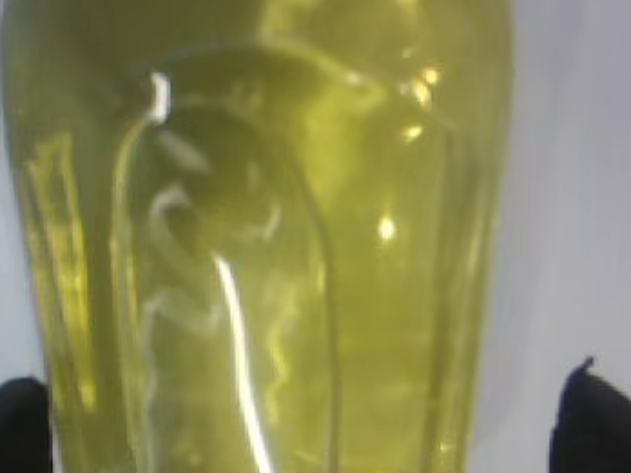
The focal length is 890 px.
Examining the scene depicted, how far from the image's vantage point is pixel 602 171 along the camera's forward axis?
0.160m

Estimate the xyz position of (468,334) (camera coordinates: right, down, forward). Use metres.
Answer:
(0.030, 0.019, 0.177)

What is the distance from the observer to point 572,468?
0.113 m

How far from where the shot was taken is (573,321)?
0.585 ft

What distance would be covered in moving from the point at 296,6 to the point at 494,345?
0.081 m

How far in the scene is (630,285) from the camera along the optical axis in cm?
17.3

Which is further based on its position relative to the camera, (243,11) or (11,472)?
(243,11)

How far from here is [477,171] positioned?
15.8cm

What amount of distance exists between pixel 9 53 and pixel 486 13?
0.262 ft

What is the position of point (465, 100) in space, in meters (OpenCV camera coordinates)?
(0.025, -0.023, 0.150)

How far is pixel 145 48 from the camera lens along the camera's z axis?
142 millimetres

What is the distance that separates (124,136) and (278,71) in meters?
0.028

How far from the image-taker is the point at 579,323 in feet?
0.585

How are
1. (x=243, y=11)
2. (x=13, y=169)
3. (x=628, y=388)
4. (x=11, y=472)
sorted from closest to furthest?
(x=11, y=472)
(x=243, y=11)
(x=13, y=169)
(x=628, y=388)

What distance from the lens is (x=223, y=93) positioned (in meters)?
0.143

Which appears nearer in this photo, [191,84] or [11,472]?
[11,472]

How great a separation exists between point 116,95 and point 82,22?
1.3cm

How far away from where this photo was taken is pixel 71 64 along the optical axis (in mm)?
144

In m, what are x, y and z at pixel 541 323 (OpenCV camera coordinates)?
(0.044, 0.017, 0.179)

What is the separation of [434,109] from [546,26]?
0.022 m

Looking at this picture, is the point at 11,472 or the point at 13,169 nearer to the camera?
the point at 11,472

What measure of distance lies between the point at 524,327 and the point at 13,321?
0.104 m

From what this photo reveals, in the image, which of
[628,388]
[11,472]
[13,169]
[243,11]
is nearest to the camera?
[11,472]
